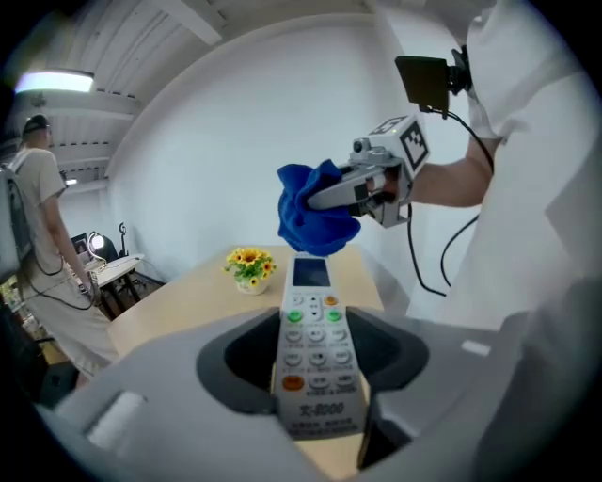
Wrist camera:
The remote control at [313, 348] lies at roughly 7.1 centimeters from the camera.
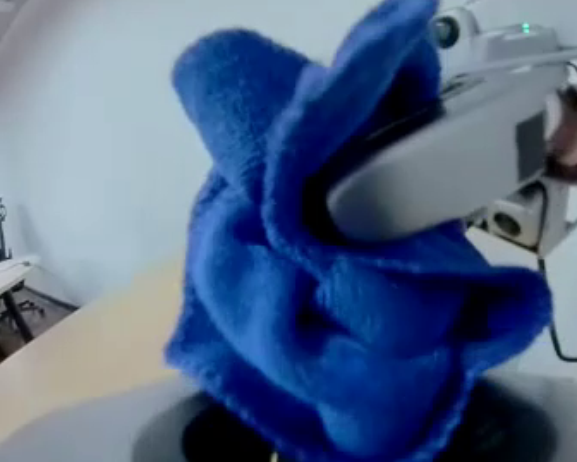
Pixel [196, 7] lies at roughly 82.7 centimeters from the camera.
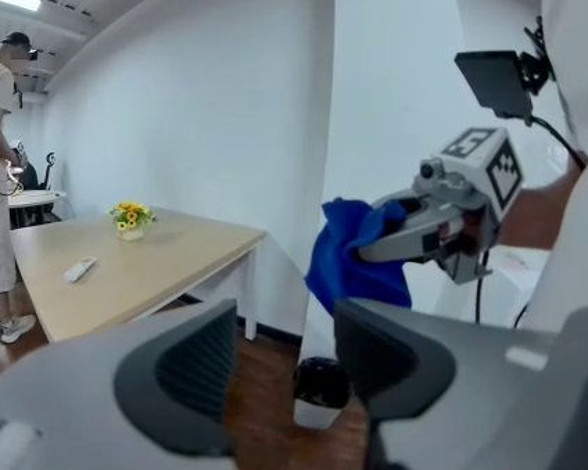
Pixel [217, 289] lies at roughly 137.0 centimeters from the camera.
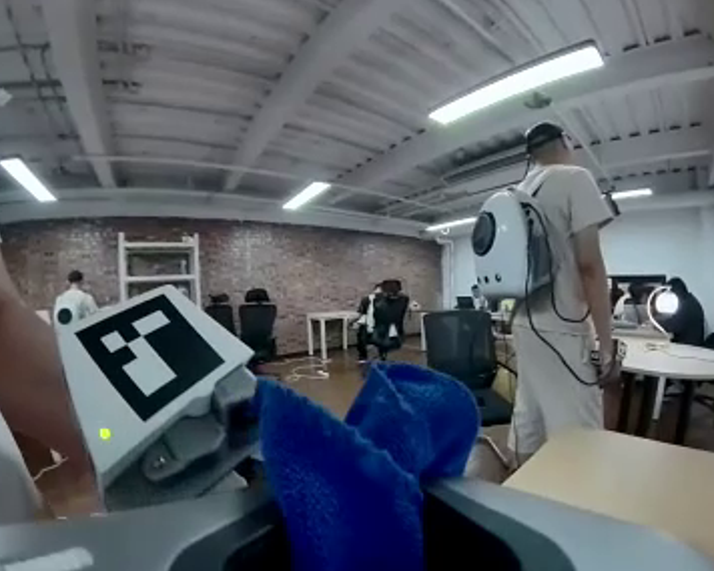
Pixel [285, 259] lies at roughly 501.5 centimeters from the camera.
